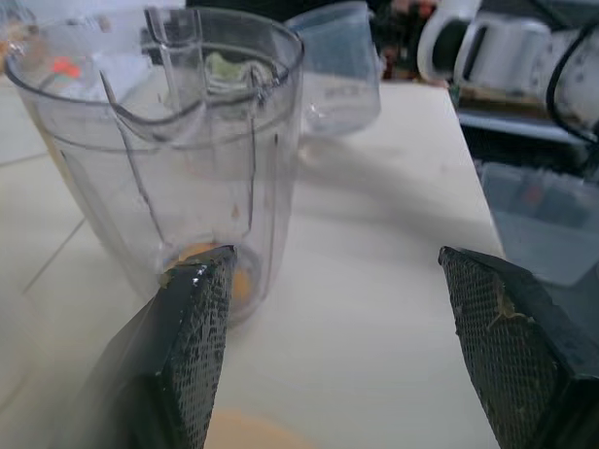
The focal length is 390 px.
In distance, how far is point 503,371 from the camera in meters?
0.070

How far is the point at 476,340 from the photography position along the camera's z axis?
81 millimetres

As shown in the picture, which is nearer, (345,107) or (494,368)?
(494,368)

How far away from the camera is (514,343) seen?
67mm

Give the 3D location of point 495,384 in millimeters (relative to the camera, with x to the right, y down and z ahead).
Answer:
(38, 31, 73)

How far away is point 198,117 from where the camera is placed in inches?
5.32

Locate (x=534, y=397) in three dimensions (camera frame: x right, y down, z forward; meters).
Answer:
(0.038, 0.028, 0.061)

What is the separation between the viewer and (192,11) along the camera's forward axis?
0.218 meters

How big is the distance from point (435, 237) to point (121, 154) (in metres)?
0.286

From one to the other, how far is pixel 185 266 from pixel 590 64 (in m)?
0.330

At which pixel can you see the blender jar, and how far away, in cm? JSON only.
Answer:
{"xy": [167, 141], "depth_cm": 13.6}

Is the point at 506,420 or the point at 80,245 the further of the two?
the point at 80,245

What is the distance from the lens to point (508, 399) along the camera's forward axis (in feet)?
0.223

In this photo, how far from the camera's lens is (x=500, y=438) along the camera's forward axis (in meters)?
0.071

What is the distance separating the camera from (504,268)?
77 millimetres

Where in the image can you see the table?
(382, 287)

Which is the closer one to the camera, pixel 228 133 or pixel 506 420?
pixel 506 420

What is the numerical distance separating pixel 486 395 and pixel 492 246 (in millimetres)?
301

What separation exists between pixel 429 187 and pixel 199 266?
0.370 m
